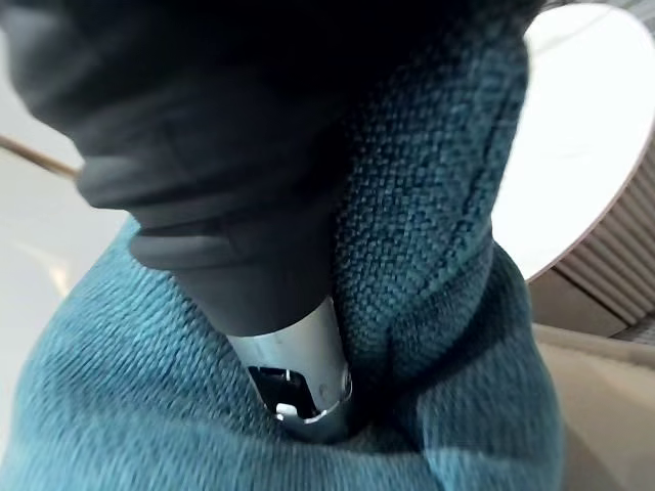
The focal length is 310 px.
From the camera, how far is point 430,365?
6.8 cm

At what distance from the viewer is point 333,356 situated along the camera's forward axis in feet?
0.230

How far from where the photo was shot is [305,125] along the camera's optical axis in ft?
0.170

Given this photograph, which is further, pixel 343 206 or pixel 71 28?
pixel 343 206

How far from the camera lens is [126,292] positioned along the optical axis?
0.069 metres

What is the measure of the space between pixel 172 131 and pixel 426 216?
4.5 cm

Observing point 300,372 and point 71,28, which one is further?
point 300,372

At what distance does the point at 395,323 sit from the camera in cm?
6.6

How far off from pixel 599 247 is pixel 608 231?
0.022 metres

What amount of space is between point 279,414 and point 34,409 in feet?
0.162

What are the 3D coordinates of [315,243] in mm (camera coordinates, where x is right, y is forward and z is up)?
(-1, 60, 3)

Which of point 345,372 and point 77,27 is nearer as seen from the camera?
point 77,27

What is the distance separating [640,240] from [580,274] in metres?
0.119

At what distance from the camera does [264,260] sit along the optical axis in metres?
0.057

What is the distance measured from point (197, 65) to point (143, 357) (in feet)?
0.186

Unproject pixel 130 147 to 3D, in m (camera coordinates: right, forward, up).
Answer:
(-0.029, 0.047, 0.017)

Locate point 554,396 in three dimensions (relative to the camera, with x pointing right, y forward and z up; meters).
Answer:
(0.054, 0.071, -0.032)

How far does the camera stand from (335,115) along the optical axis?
0.054m

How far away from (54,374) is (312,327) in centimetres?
5.4

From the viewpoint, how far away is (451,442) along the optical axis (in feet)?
0.207

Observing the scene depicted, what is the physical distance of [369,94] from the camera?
54 millimetres
